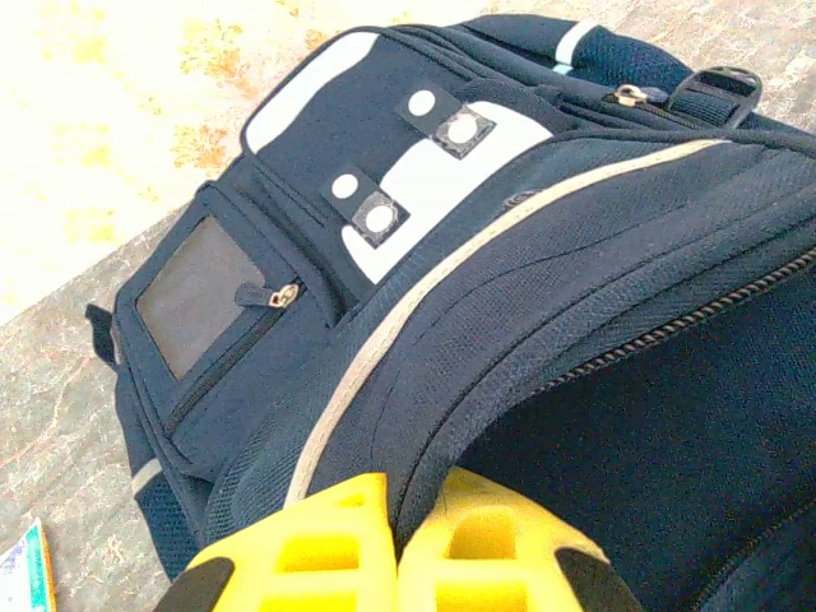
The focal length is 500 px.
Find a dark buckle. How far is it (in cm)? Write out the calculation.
Location: (729, 83)
Edges: (681, 83), (756, 104)
Span in pixels = √((756 - 681)² + (104 - 83)²) = 78 px
Real span ≈ 3.2 cm
Distance from the camera = focal length × real span / span in pixels = 500 × 3.2 / 78 = 20.5 cm
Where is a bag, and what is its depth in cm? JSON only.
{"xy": [491, 328], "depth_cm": 8.4}
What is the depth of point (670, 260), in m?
0.081
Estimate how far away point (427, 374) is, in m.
0.087
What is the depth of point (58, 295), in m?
0.533
